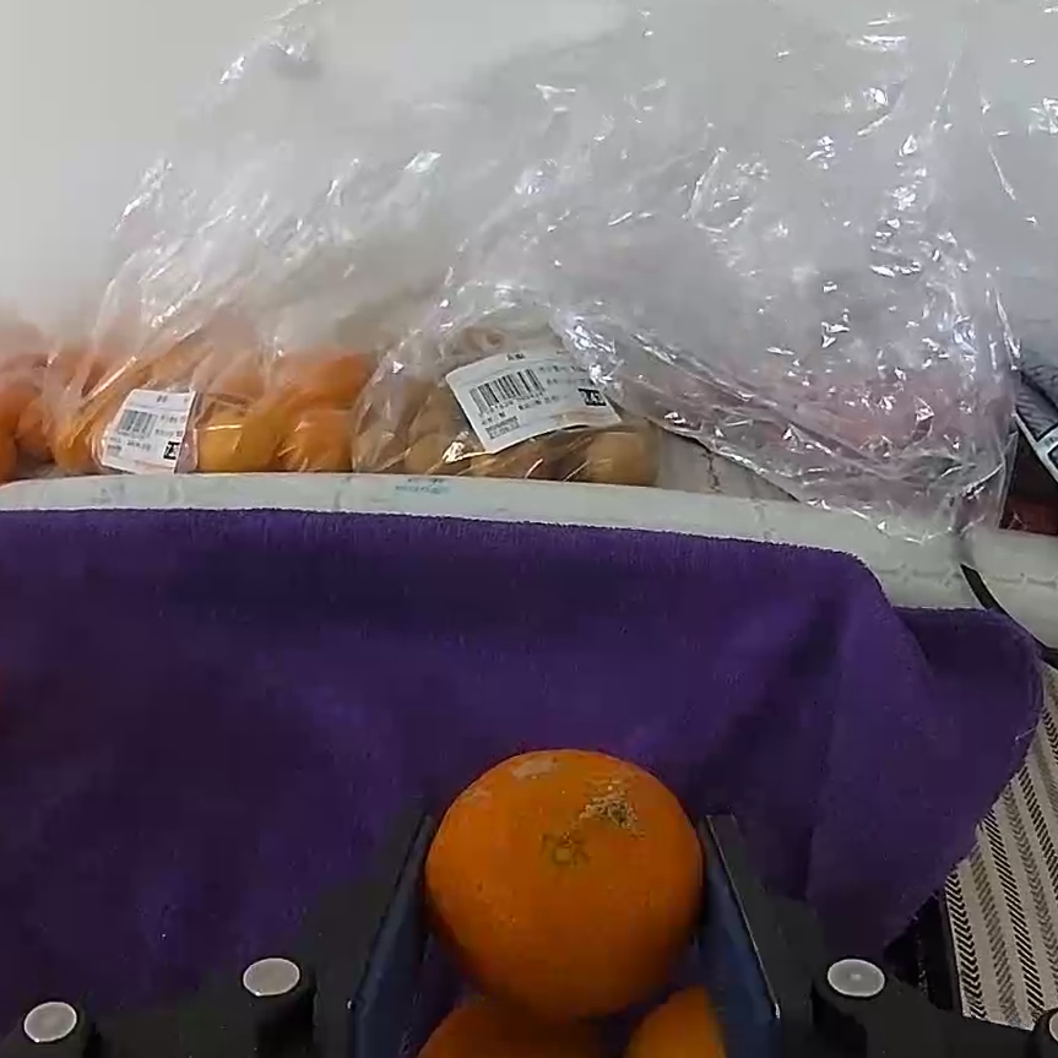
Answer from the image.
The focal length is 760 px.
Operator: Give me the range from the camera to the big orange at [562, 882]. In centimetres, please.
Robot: Around 10 centimetres.
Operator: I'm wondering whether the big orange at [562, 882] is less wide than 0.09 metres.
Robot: Yes.
